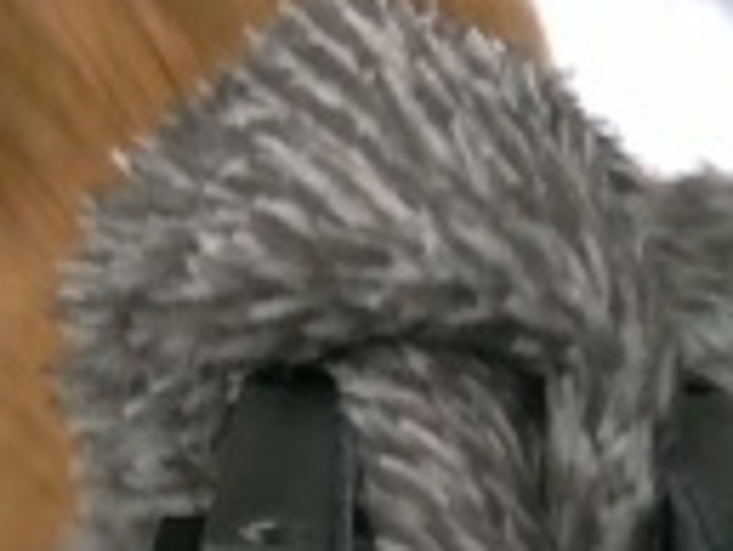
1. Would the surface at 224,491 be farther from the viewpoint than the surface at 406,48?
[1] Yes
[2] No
2
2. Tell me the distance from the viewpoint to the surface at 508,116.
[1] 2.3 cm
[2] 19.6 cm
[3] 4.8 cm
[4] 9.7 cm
4
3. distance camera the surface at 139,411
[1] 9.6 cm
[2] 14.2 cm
1
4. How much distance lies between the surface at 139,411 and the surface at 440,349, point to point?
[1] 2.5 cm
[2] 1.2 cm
1
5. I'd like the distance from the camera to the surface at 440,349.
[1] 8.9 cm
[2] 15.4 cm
1
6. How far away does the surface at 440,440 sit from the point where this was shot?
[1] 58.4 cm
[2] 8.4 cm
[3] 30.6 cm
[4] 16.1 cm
2
